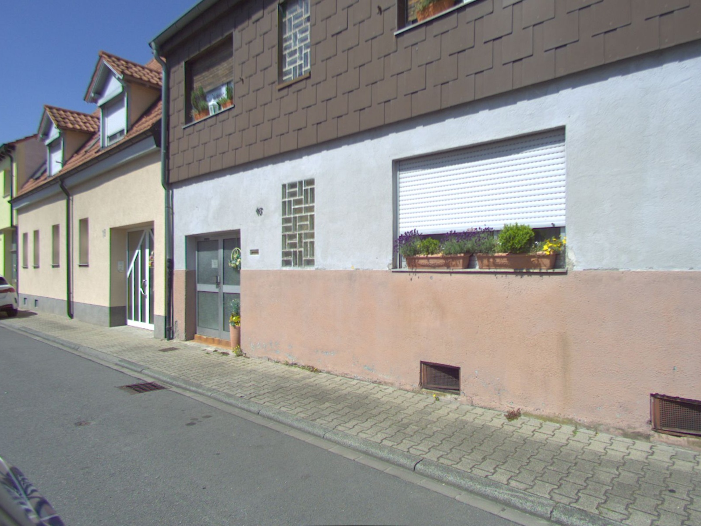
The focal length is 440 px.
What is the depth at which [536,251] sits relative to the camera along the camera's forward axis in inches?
162

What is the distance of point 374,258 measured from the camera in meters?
5.44

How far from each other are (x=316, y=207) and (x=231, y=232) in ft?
8.15

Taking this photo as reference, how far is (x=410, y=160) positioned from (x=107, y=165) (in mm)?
8697

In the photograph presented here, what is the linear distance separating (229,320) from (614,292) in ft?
20.7

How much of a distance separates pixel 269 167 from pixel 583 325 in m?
4.93

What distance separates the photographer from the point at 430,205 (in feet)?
16.6

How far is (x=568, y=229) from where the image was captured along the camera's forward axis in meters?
4.19

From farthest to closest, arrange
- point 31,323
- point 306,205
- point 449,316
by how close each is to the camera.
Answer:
point 31,323 > point 306,205 > point 449,316

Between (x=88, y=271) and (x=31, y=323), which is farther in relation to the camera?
(x=31, y=323)

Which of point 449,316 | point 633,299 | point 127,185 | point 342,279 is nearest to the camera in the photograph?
point 633,299

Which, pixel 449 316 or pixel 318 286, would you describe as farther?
pixel 318 286

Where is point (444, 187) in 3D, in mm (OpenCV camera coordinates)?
(1074, -831, 4927)

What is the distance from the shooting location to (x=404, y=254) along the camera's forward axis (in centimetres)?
509

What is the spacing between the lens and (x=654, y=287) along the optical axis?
3476 mm

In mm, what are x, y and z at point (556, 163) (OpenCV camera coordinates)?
(1955, -917, 4098)

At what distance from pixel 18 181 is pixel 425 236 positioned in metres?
19.7

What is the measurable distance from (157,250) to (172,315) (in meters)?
1.42

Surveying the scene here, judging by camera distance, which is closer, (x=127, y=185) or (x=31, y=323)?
(x=127, y=185)

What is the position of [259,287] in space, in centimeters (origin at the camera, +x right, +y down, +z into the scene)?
(-146, 38, 705)

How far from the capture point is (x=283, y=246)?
671 cm

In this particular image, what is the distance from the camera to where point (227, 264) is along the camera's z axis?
26.7 feet

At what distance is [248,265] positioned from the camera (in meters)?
7.23
